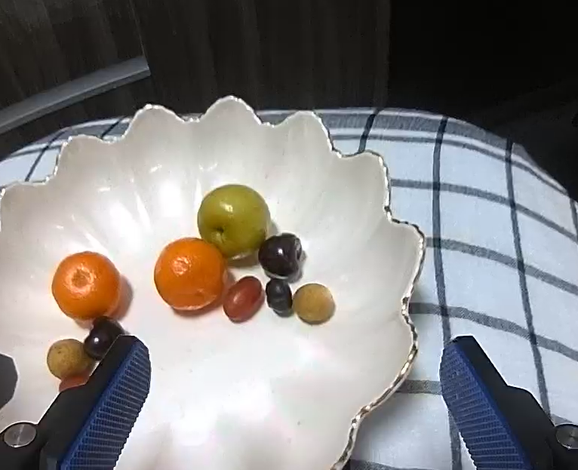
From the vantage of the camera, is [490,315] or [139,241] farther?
[139,241]

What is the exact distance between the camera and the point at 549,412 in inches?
8.63

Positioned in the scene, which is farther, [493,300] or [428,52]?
[428,52]

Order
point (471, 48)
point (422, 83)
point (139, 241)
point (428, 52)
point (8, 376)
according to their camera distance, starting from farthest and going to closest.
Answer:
point (422, 83), point (428, 52), point (471, 48), point (139, 241), point (8, 376)

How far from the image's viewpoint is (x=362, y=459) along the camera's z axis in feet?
0.735

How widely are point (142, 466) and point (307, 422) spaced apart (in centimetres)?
9.3

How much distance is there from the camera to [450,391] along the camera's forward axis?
0.357 feet

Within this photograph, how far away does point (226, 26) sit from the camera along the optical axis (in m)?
0.654

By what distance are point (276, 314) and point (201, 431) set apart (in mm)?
85

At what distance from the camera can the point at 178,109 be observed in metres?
0.724

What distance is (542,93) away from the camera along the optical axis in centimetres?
47.1

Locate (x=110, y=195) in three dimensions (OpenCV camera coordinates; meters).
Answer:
(-0.132, -0.029, 0.326)

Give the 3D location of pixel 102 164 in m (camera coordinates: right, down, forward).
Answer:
(-0.138, -0.051, 0.323)

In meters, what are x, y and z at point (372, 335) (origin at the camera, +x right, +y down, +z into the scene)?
(0.043, 0.052, 0.236)

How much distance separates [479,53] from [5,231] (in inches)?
22.50

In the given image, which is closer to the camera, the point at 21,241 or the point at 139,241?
the point at 21,241

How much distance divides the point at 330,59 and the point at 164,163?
0.534 metres

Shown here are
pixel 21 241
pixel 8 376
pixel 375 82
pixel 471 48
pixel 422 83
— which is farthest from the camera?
pixel 375 82

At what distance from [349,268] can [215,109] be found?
0.150 metres

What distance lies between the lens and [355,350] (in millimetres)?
244

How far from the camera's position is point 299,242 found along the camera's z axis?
0.293 m

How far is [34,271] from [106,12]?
0.438 m

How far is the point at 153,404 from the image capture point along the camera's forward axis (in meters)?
0.247
